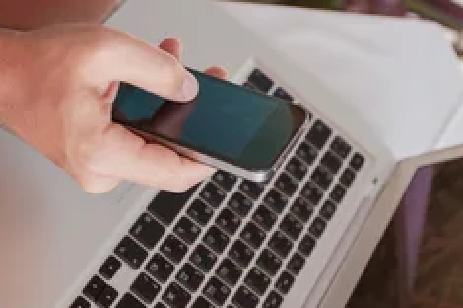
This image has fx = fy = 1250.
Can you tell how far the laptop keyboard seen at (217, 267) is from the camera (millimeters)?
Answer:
Approx. 722 mm
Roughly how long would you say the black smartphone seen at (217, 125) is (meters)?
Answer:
Approx. 0.097 m
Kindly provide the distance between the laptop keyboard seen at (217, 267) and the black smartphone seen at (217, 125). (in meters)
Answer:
Approx. 0.104 m
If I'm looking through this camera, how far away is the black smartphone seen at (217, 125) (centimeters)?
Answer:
Approx. 65.0 cm
